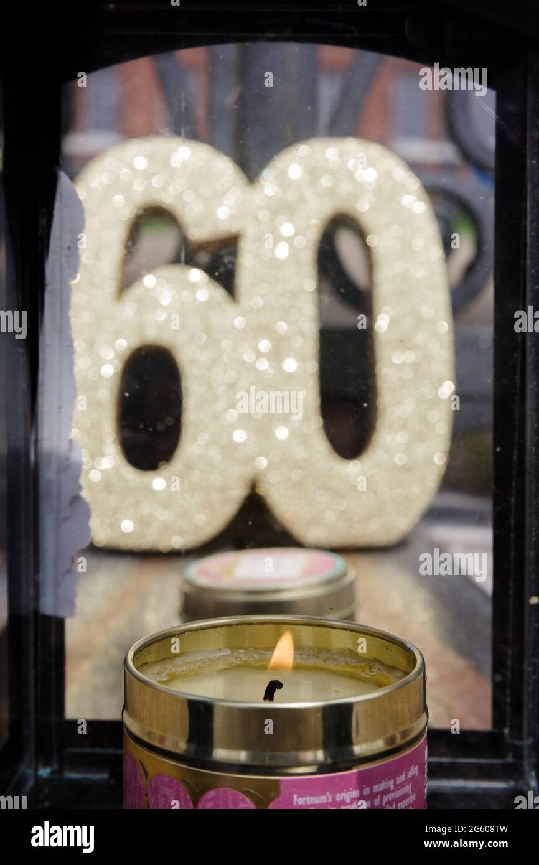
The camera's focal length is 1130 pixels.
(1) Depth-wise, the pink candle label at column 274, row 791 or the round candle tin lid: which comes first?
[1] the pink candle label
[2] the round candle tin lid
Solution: [1]
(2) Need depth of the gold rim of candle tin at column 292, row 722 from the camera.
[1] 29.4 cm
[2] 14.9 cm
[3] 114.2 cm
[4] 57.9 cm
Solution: [1]
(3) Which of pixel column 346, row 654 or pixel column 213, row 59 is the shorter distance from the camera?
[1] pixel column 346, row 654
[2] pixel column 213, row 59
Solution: [1]
